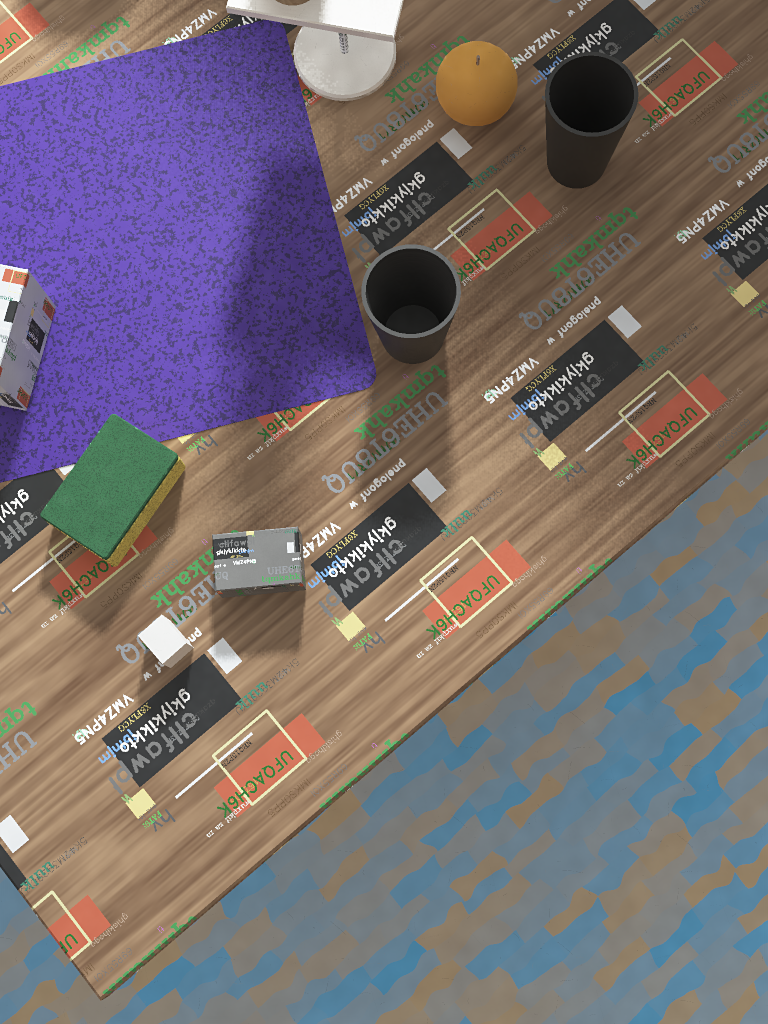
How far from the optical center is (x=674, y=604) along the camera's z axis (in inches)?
63.41

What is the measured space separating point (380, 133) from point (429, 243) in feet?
0.329

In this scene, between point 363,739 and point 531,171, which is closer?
point 363,739

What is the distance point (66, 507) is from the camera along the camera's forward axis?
3.186 ft

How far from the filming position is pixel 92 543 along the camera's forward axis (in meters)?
0.965

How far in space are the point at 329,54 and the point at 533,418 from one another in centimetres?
33.6

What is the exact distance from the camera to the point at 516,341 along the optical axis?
102.3 centimetres

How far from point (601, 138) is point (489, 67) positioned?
11.7 centimetres

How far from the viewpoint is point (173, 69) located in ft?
3.544

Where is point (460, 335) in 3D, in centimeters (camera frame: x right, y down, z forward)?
(5.8, -13.4, 102.6)

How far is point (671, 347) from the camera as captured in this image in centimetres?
101.8

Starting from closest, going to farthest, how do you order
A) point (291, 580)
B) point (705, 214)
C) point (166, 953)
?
point (291, 580)
point (705, 214)
point (166, 953)

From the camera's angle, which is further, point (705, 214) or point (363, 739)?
point (705, 214)

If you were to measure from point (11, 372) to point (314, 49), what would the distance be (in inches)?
13.93

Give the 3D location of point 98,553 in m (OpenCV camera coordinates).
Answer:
(-0.203, 0.030, 0.963)

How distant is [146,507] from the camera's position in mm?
978

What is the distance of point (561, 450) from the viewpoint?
39.54 inches
